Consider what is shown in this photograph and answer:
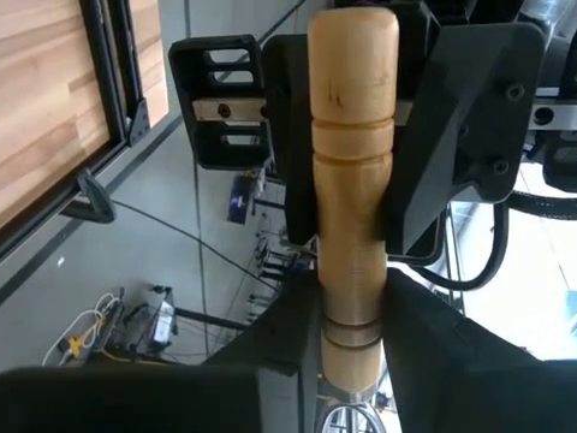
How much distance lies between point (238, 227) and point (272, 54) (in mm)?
5066

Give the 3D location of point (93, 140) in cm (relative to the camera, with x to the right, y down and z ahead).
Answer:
(-28.1, -11.0, 57.9)

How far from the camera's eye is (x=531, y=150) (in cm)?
14.6

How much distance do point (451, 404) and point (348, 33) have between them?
6.5cm

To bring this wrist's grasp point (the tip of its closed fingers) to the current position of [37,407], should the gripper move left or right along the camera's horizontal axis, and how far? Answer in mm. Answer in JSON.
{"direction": "left", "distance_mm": 40}

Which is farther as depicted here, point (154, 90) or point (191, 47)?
point (154, 90)

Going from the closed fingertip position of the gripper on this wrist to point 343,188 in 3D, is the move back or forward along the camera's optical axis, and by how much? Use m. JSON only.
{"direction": "back", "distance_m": 0.026}

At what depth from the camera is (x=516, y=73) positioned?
11.2 centimetres

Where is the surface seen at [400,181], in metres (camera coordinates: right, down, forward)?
(0.025, -0.008, 0.084)

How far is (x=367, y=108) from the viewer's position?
0.075 meters

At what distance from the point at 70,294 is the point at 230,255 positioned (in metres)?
3.061

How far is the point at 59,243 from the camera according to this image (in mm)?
1899

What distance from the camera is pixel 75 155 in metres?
0.550

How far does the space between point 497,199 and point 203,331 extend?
445.5cm

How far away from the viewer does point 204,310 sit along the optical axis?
453.3 centimetres

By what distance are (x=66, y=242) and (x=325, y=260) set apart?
7.049 ft

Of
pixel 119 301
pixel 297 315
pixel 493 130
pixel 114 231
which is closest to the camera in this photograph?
pixel 297 315

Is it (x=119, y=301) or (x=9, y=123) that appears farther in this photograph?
(x=119, y=301)

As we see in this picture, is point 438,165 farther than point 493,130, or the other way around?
point 493,130

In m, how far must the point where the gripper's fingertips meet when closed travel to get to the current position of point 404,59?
0.087

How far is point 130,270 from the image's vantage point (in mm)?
2637

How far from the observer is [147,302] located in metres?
2.959

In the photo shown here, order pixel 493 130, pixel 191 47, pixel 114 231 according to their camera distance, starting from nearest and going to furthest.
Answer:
1. pixel 493 130
2. pixel 191 47
3. pixel 114 231

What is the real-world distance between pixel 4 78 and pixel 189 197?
3002 mm

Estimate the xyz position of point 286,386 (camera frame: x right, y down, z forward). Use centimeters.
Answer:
(0.0, 2.2, 5.0)

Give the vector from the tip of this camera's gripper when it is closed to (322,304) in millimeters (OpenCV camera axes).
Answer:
(-9, 3, -12)

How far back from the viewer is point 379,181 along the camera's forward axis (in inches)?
3.22
